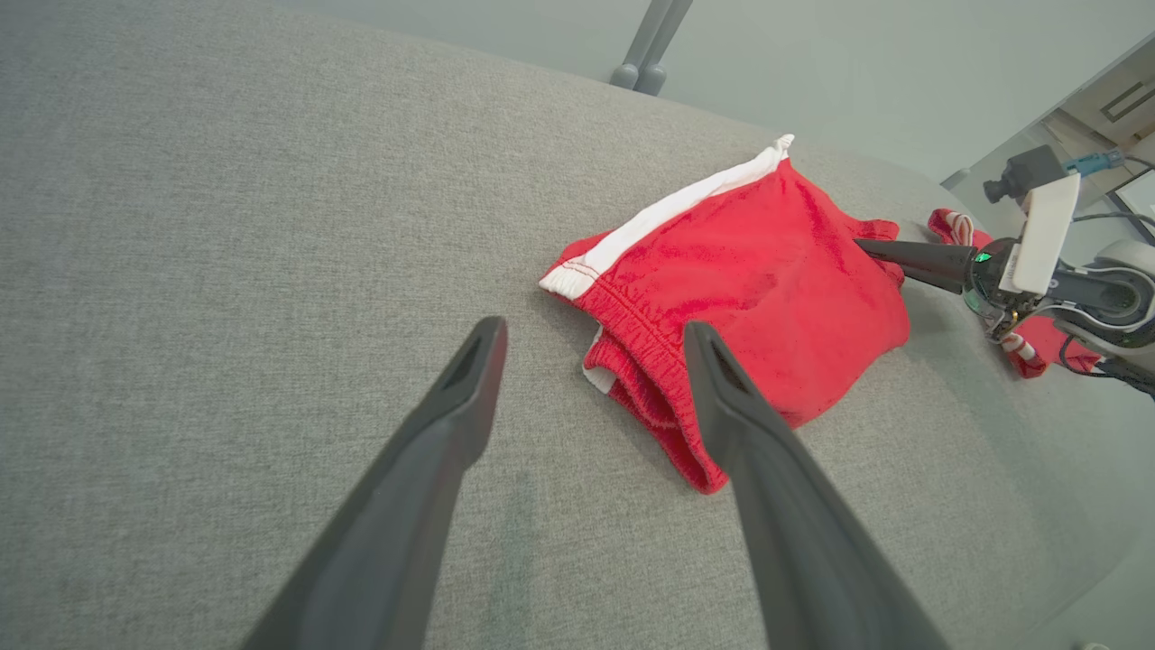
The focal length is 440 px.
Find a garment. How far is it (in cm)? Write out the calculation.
Location: (740, 258)
Endpoints: (666, 198), (823, 411)
Size in pixels = √((823 - 666)² + (411 - 198)²) = 265 px
Physical size ≈ 14.8 cm
Distance = focal length × physical size / size in pixels = 440 × 14.8 / 265 = 24.6 cm
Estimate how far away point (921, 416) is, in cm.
29.1
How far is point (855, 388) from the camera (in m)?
0.276
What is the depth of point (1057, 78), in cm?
75.3
